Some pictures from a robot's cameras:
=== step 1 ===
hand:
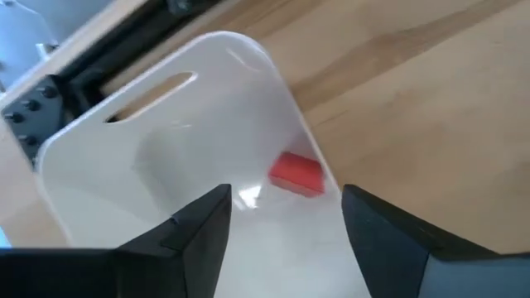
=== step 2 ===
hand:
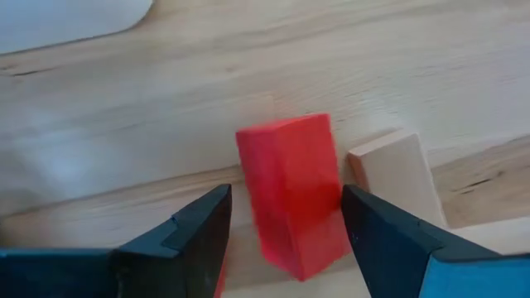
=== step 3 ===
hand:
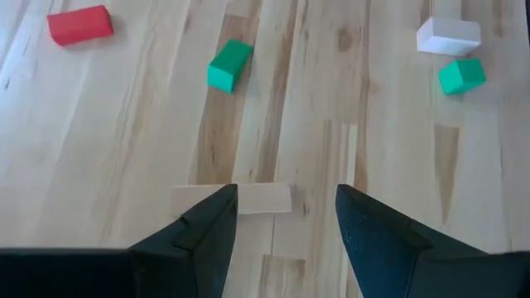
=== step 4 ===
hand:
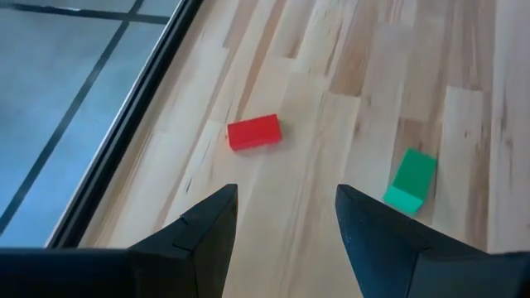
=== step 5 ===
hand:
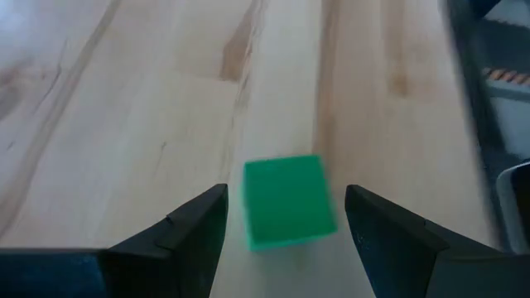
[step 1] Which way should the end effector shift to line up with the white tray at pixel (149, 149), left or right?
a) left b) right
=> a)
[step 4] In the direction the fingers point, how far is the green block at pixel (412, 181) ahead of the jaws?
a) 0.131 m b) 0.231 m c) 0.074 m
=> a)
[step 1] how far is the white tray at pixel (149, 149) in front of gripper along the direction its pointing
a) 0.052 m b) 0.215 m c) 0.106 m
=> c)
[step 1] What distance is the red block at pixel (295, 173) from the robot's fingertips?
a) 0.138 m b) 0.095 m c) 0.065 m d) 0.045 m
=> c)
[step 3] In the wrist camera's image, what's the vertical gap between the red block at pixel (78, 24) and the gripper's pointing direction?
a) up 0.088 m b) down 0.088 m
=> a)
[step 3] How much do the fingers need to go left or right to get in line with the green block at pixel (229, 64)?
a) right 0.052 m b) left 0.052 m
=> b)
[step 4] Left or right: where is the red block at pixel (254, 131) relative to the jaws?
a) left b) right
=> a)
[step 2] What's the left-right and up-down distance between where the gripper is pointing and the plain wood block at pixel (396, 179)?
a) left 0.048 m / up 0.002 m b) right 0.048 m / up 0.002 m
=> b)
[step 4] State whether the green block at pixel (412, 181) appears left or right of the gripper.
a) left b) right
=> b)
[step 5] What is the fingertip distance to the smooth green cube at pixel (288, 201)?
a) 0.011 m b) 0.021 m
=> a)
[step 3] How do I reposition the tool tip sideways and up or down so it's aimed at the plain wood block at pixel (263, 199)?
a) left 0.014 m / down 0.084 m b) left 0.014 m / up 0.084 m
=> a)
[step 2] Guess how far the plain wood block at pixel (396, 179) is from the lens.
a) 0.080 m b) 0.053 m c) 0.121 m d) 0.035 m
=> c)
